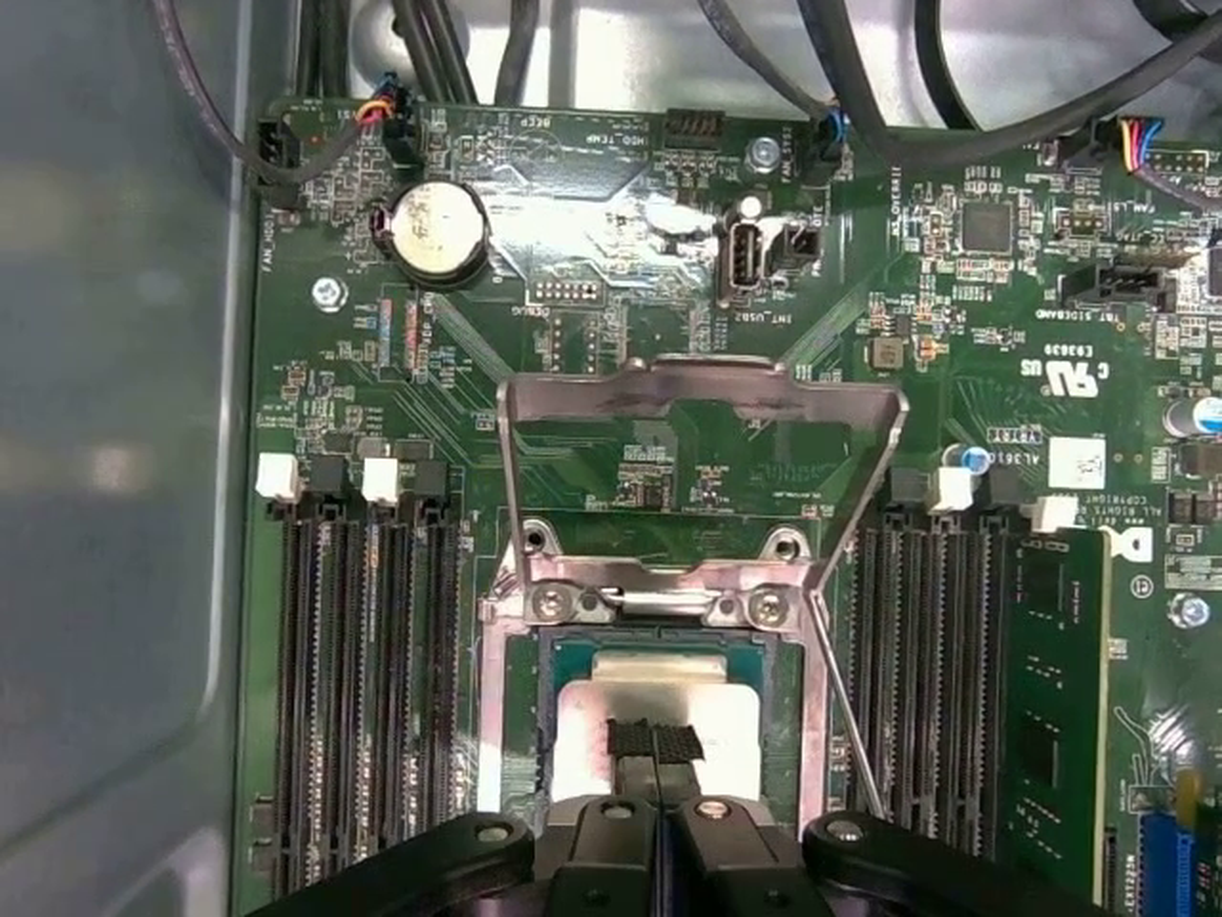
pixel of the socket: (x=501, y=726)
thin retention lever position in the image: (x=846, y=700)
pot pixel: Not in the image.
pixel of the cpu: (x=726, y=723)
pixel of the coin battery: (x=436, y=230)
